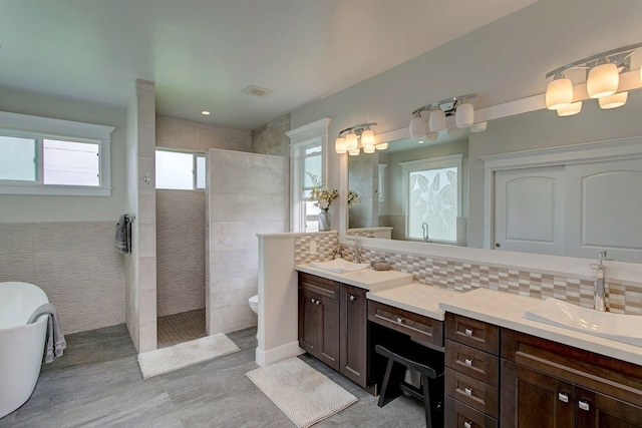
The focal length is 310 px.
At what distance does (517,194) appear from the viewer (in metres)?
2.00

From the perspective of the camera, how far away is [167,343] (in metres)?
3.29

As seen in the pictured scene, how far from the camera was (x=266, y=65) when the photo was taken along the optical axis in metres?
2.71

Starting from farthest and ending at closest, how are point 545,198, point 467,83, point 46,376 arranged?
point 46,376 > point 467,83 > point 545,198

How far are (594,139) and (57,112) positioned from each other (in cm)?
489

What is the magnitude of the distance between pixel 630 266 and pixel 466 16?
174 cm

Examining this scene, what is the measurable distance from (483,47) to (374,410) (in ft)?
8.74

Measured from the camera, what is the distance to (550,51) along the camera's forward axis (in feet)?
6.03

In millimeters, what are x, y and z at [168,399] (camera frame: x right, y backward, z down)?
(-1160, -2338, 1407)

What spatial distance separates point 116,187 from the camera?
3.83 meters

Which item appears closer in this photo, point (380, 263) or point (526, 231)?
point (526, 231)

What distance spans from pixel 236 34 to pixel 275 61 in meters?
0.46

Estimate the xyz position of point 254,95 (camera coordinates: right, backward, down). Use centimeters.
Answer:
(-74, -341, -131)

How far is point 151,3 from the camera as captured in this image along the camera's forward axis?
6.22ft

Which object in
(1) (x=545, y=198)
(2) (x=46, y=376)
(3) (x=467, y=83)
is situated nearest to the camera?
(1) (x=545, y=198)

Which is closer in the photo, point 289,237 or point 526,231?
point 526,231

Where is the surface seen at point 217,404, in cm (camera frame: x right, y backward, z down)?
(-77, -227, 141)

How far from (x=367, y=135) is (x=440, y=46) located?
0.90m

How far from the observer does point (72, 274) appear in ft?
11.6

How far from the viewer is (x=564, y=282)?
1.78 m

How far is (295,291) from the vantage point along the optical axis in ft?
9.93

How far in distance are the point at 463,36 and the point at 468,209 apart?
1255mm
